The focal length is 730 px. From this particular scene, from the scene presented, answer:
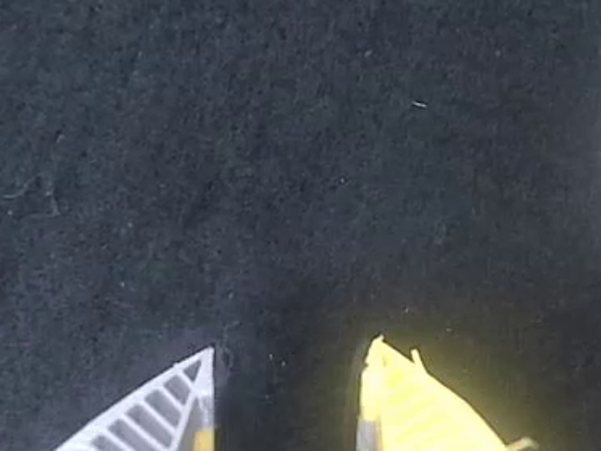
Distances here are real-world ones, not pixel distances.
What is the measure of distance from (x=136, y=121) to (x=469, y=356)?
85 mm

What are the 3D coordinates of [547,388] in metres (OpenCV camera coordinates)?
(0.054, 0.036, 0.158)

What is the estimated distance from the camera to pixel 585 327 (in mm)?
160

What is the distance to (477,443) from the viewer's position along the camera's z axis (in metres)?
0.103

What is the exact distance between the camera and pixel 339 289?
0.152 meters

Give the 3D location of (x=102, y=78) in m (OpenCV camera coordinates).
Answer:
(-0.039, -0.029, 0.147)

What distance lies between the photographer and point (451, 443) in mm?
104

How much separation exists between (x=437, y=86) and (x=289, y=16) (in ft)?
0.113

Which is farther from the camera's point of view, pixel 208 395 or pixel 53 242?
pixel 53 242

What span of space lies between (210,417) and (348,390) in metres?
0.040

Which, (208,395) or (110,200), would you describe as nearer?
(208,395)

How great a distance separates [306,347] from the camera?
15.1 cm

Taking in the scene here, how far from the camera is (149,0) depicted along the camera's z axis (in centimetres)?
15.0

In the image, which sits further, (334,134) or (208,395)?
(334,134)

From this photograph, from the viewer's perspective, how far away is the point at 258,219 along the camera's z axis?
151 millimetres

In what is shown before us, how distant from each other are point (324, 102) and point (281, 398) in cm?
6.2

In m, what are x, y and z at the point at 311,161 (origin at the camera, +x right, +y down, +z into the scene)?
(0.002, -0.013, 0.153)

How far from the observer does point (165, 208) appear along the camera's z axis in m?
0.148

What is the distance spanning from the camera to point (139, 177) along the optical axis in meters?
0.147

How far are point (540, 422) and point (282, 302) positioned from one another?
62mm

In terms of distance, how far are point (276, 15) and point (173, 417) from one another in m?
0.085
